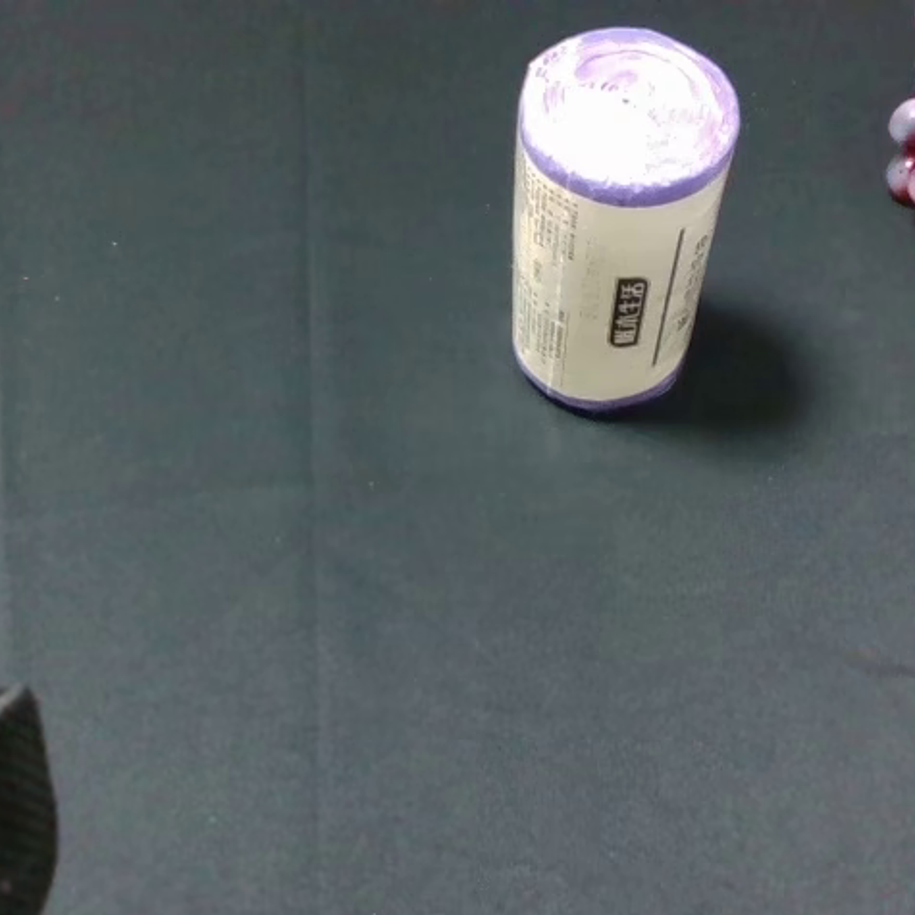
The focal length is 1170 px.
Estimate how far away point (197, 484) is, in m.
0.413
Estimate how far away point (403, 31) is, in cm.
53.6
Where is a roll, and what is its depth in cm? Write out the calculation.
Pixel: (627, 116)
Endpoints: (514, 214), (716, 225)
Size in pixels = sqrt((716 - 514)^2 + (225 - 214)^2) = 202 px
True size ≈ 6.3 cm
Distance from the camera = focal length * true size / size in pixels = 1170 * 6.3 / 202 = 36.5 cm
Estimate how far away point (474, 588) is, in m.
0.391
